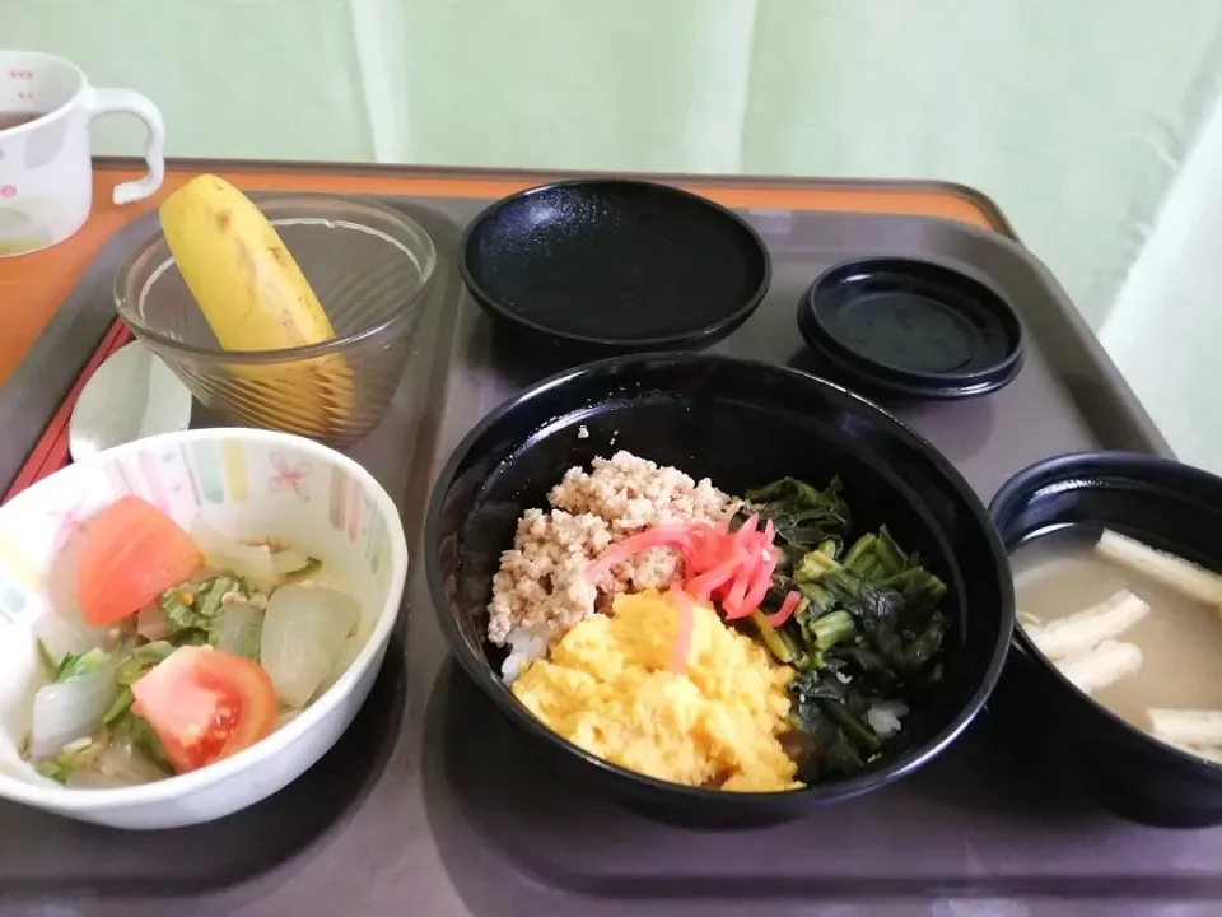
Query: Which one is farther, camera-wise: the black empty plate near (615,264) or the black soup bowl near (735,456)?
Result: The black empty plate.
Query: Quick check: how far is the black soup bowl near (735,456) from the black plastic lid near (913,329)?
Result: 4.6 inches.
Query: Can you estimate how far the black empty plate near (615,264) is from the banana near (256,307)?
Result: 6.0 inches.
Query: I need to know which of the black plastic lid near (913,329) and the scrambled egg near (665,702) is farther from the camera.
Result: The black plastic lid.
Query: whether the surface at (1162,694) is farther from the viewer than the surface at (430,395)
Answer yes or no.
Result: No.
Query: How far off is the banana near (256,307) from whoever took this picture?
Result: 18.8 inches.
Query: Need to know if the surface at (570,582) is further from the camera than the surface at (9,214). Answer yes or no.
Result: No.
